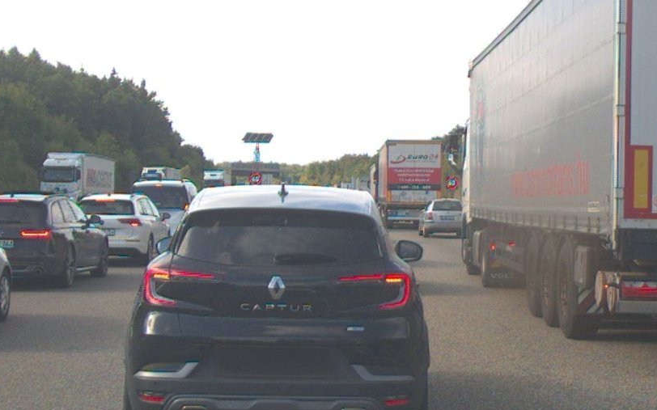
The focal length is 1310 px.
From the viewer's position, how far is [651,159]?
1117 cm

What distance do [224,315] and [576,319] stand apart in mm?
7617

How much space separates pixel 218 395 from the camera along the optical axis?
7.10 meters

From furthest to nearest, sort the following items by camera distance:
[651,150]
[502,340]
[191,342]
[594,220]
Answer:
1. [502,340]
2. [594,220]
3. [651,150]
4. [191,342]

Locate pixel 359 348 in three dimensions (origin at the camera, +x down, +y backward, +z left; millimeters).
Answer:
(741, -7094, -170)

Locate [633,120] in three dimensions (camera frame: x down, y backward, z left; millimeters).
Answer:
(-685, -10924, -2583)

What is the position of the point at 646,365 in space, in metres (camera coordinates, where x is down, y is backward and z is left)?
(1.39, -11.77, -2.89)

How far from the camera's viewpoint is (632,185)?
11.0m

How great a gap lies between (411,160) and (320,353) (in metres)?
52.8

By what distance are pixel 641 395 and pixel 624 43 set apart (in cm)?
296

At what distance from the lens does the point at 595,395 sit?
10.7 metres

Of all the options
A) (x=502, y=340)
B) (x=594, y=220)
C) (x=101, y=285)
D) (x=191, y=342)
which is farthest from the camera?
(x=101, y=285)

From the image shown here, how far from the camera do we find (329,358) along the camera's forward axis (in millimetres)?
7141

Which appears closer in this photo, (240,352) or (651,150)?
(240,352)

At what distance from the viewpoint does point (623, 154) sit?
36.8ft

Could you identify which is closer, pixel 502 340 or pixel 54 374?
pixel 54 374

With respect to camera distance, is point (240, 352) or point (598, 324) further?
point (598, 324)

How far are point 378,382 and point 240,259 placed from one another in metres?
1.00

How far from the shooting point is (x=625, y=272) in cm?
1234

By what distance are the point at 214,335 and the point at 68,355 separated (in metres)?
5.54

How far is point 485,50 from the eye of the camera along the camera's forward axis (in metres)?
22.8

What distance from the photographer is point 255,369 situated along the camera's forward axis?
7.10 m

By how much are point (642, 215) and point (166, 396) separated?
5.51 metres
